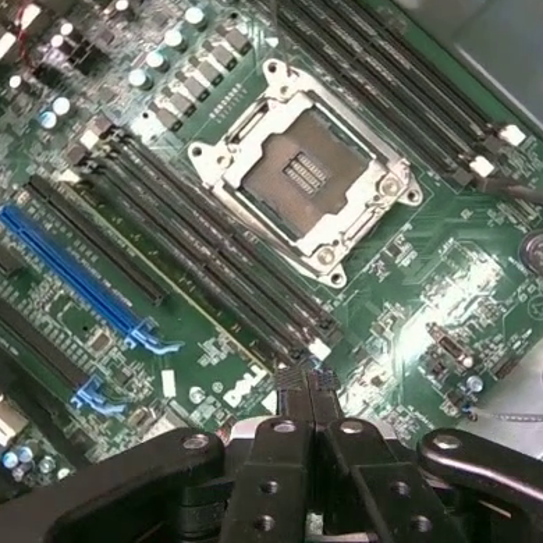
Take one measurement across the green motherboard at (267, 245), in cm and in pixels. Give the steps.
Real span ≈ 27.7 cm
Edge pixels: (34, 93), (490, 392)
Span in the image = √((490 - 34)² + (392 - 93)²) = 545 px
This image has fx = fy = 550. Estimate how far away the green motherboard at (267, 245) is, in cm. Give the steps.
Depth = focal length × real span / span in the image = 550 × 27.7 / 545 = 28.0 cm
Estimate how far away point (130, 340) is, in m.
0.267
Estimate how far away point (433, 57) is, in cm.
27.1
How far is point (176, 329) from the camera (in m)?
0.281
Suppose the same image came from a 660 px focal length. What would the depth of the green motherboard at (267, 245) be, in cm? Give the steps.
Depth = focal length × real span / span in the image = 660 × 27.7 / 545 = 33.5 cm
